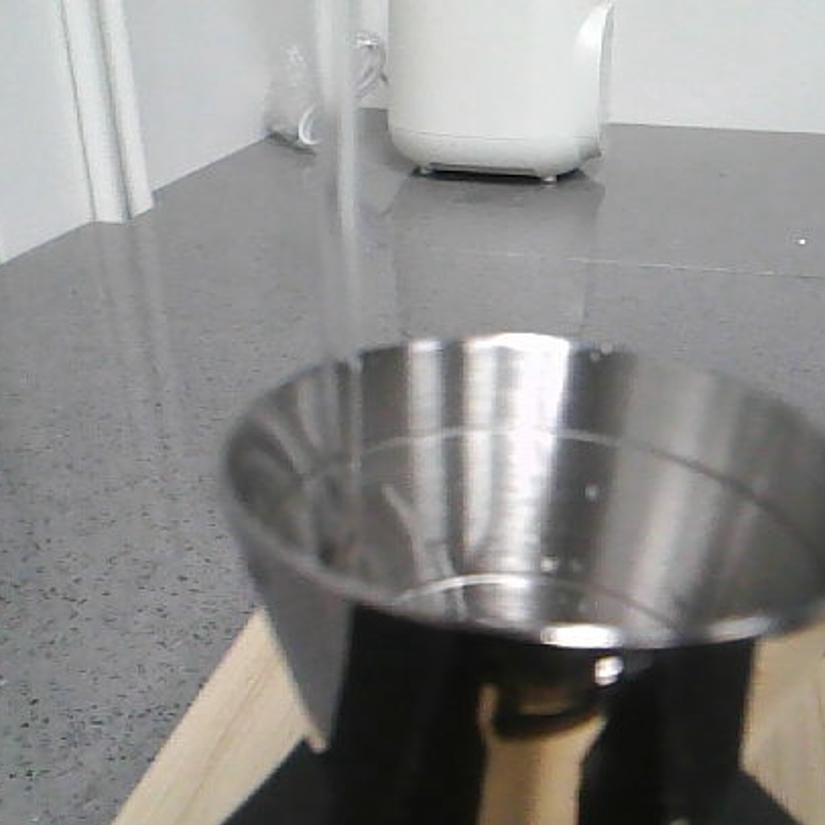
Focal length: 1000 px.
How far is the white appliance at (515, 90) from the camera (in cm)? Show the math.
Real size ≈ 20.1 cm
Endpoints: (391, 90), (606, 90)
Size in the image = 606 − 391 = 215 px
Distance = focal length × real size ÷ size in the image = 1000 × 20.1 ÷ 215 = 93.5 cm
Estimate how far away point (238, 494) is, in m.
0.067
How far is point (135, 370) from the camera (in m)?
0.534
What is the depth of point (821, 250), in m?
0.777
